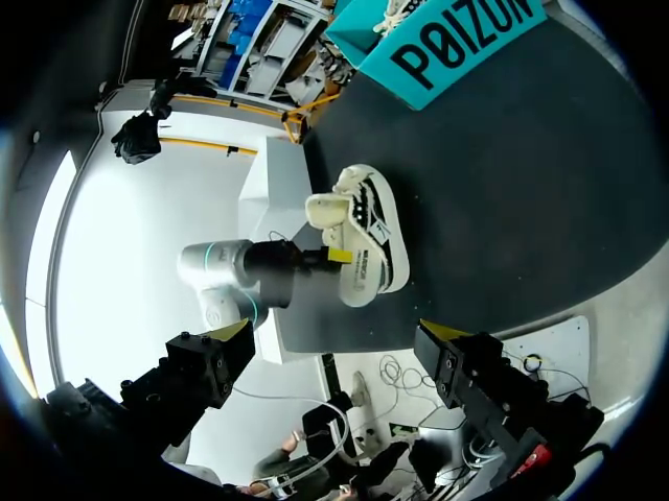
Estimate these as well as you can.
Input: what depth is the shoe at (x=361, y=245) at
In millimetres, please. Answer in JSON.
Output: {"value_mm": 359}
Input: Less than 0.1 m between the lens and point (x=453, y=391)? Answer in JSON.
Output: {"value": true}
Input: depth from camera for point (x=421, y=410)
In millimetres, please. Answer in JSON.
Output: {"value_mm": 1027}
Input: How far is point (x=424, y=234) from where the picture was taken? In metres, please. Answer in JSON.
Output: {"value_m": 0.337}
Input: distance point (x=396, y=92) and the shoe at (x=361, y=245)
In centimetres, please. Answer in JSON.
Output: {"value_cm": 27.3}
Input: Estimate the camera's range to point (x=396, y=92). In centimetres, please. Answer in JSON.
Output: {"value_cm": 29.3}
